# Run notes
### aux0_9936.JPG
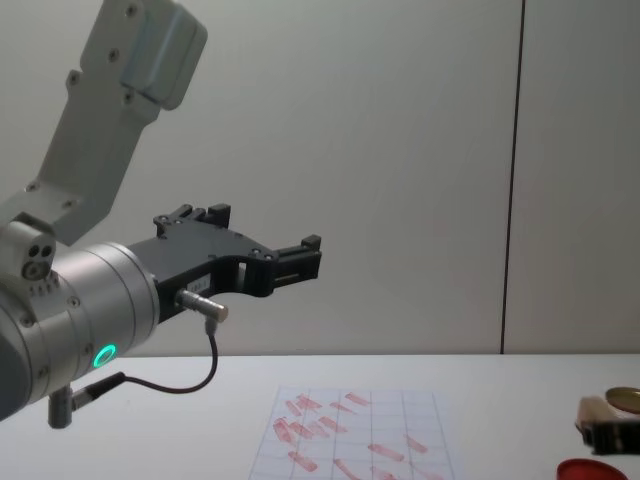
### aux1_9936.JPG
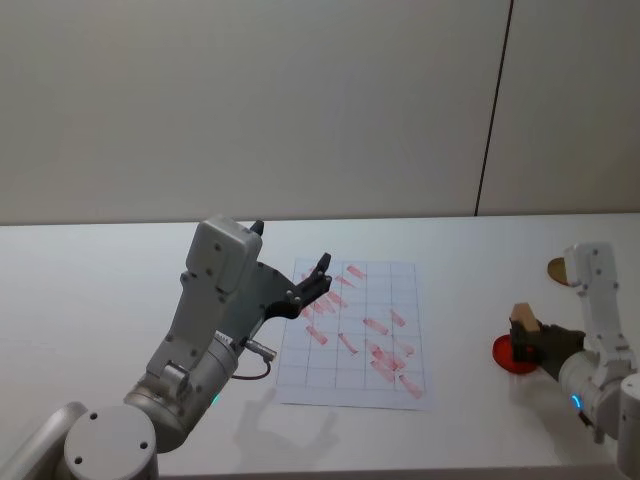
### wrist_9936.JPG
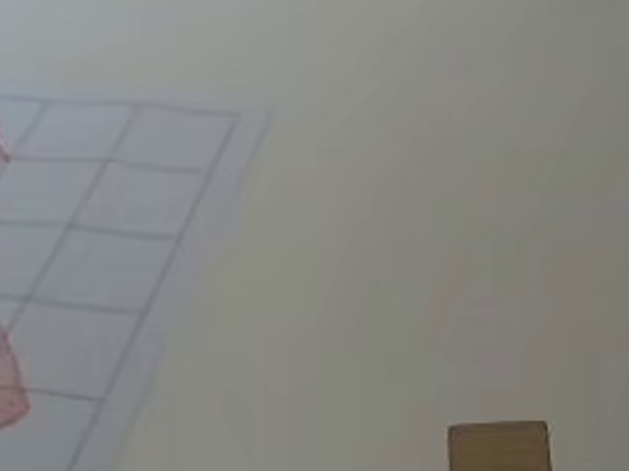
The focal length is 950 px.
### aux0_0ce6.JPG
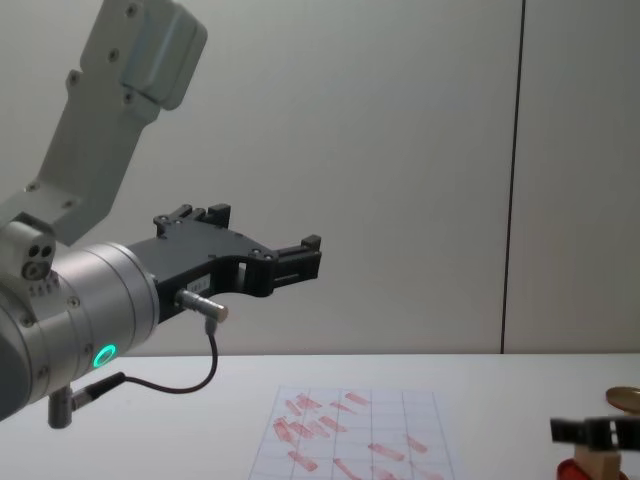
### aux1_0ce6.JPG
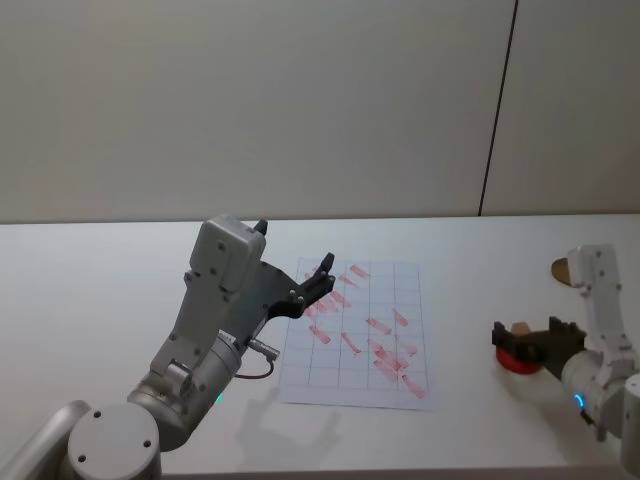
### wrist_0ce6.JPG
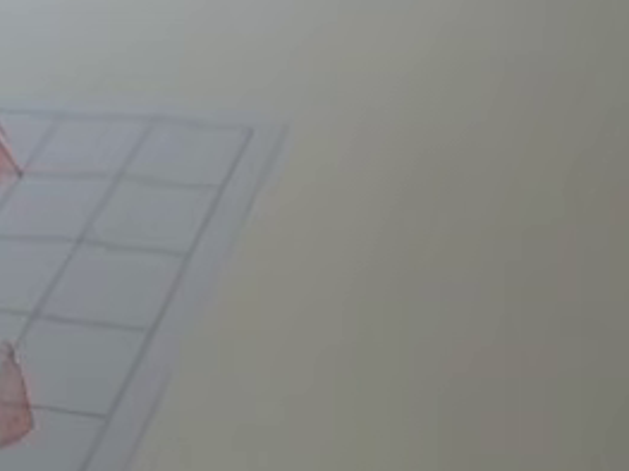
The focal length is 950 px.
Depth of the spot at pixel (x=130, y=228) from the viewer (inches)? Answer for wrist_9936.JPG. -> 13.2 inches.
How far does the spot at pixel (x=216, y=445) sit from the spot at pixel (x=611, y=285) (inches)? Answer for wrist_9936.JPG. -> 5.1 inches.
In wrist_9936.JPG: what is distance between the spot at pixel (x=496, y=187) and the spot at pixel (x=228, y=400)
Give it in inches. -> 4.7 inches.
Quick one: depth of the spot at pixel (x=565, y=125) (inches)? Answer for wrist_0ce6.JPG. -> 13.5 inches.
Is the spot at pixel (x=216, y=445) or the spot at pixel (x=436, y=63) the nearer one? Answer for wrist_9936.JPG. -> The spot at pixel (x=216, y=445).
